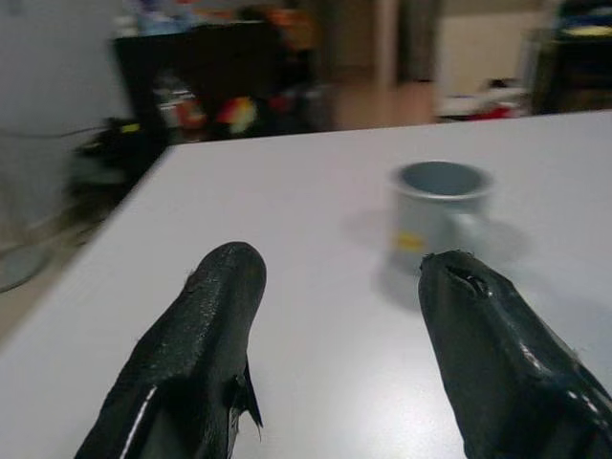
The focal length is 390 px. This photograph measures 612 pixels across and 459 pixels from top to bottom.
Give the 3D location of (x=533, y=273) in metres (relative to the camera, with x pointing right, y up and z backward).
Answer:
(0.197, -0.038, -0.341)

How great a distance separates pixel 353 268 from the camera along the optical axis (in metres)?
0.368

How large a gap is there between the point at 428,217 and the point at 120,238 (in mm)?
344

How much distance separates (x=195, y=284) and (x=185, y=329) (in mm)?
13

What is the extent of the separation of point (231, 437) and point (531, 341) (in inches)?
2.30

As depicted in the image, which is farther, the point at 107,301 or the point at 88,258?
the point at 88,258

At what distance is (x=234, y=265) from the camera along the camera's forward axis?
0.086m

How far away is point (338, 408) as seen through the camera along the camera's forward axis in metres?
0.247

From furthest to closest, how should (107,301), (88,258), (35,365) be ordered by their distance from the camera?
(88,258) → (107,301) → (35,365)

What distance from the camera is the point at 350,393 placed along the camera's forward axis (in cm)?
25.5

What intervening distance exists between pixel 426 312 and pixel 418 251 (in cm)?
25.2

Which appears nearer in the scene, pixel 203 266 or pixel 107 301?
pixel 203 266

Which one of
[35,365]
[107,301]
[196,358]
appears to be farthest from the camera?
[107,301]

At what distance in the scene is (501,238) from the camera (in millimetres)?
388

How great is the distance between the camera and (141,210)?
1.677ft

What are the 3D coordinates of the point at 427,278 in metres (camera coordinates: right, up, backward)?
(0.030, -0.012, -0.097)

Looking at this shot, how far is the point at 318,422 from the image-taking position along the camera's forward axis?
0.240m

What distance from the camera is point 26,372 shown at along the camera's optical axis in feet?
0.966

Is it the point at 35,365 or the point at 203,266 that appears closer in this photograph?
the point at 203,266

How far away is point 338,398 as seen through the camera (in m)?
0.253

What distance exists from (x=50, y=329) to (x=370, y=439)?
0.280 metres

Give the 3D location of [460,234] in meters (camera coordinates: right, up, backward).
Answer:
(0.123, -0.003, -0.317)
